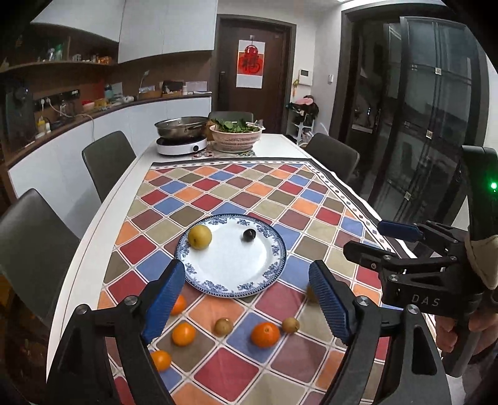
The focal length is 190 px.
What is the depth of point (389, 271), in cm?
9.3
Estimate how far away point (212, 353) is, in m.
0.217
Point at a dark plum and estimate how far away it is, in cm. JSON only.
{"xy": [249, 234], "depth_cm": 39.6}
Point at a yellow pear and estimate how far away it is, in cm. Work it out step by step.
Pixel: (200, 237)
Opposite edges: (187, 237), (212, 237)
Size in the image = 212 - 187 = 25 px
Real size ≈ 4.9 cm
Depth = focal length · real size / size in the image = 190 · 4.9 / 25 = 37.2 cm
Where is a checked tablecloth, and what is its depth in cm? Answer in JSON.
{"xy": [249, 184], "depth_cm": 61.6}
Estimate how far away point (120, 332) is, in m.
0.052
